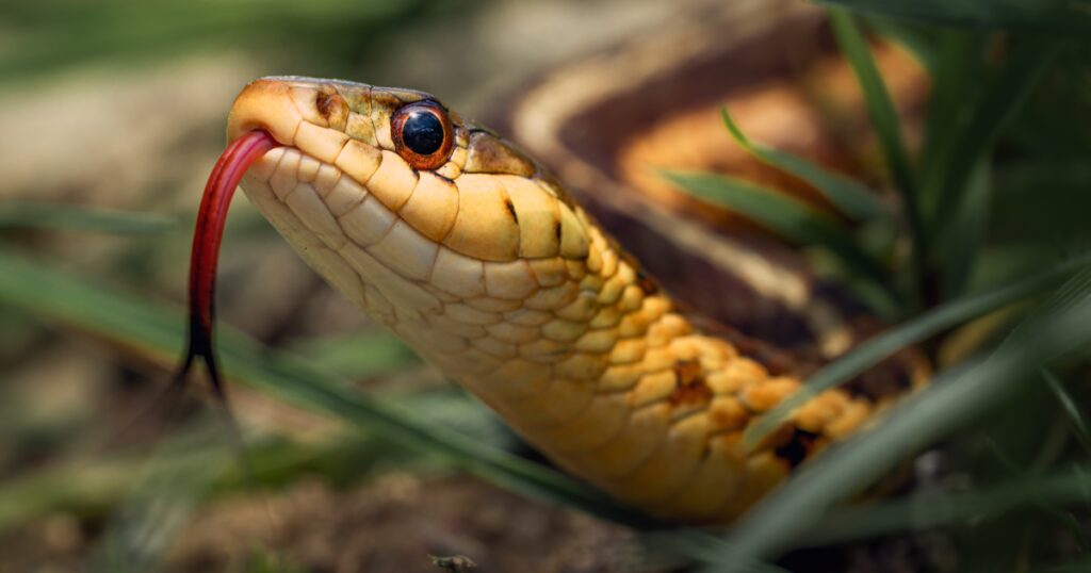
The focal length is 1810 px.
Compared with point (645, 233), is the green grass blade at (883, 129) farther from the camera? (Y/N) N
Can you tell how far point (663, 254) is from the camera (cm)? 17.4 centimeters
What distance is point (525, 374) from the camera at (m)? 0.127 meters
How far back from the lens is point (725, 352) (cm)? 13.6 centimeters
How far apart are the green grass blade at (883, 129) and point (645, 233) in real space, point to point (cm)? 3.5 centimeters
